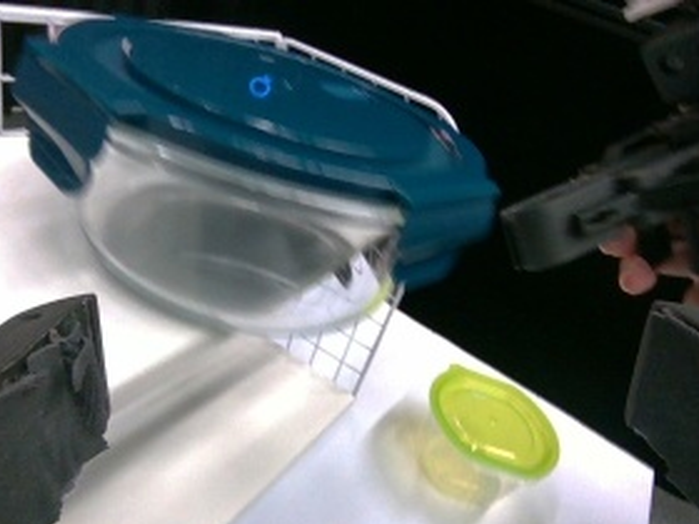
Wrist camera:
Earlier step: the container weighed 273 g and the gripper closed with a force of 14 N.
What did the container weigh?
The container weighed 273 g.
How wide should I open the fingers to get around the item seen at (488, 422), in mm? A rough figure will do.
94 mm.
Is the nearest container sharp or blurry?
Blurry
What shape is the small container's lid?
Round with a small tab
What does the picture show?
A clear container with a blue lid is held up near dark grippers, above a white table with a wire rack and a small tub with a yellow-green lid.
